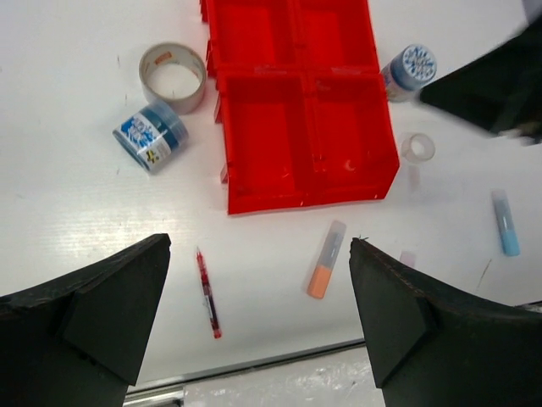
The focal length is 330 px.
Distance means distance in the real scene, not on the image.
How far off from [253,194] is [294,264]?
11.8 cm

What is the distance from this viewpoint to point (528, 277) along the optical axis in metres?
0.595

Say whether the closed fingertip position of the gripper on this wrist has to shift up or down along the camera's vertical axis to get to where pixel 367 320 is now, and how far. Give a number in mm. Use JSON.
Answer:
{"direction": "down", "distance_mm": 25}

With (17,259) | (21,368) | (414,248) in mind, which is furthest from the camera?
(414,248)

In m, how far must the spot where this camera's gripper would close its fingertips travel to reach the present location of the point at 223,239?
0.321

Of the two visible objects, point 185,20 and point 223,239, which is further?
point 185,20

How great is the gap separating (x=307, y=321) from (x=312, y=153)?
0.239 m

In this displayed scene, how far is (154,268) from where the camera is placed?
0.132 metres

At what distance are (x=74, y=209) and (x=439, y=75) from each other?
64.1 cm

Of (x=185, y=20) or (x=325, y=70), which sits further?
(x=185, y=20)

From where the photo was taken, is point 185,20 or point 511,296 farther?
point 511,296

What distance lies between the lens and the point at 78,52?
449mm

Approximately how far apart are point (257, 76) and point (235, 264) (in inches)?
9.98

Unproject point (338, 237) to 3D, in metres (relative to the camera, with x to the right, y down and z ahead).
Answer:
(0.101, 0.047, 0.501)

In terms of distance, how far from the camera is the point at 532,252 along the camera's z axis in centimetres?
60.6

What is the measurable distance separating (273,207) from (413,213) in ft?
0.823

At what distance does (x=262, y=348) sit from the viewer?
456mm

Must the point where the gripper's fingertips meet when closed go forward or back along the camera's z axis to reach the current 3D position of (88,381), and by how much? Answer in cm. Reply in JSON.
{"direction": "back", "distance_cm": 6.3}

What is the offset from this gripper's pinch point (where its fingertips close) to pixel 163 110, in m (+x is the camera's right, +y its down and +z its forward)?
(-0.127, -0.135, 0.259)

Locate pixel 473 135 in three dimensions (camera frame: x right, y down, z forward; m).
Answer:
(0.376, -0.132, 0.610)

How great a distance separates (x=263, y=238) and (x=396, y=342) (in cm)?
38.9

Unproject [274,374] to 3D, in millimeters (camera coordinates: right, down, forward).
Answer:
(5, 227, 448)

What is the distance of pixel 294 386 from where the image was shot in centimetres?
45.3

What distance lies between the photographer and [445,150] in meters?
0.587

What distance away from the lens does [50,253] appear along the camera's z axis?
1.332ft

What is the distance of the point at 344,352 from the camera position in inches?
18.86

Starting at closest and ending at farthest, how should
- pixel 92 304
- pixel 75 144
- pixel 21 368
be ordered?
pixel 21 368, pixel 92 304, pixel 75 144
